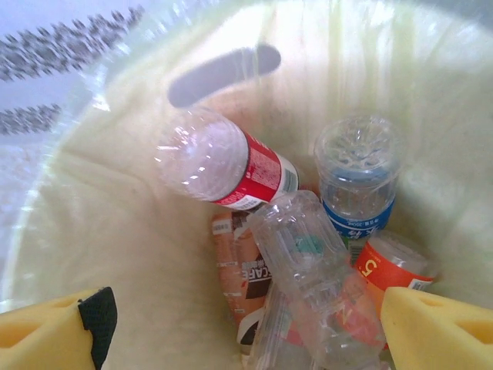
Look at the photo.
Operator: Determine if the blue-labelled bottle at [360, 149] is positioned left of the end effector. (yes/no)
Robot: no
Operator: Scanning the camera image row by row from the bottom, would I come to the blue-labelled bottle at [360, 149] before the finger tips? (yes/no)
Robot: no
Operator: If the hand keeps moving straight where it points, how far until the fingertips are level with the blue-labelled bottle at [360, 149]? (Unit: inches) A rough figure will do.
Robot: 6
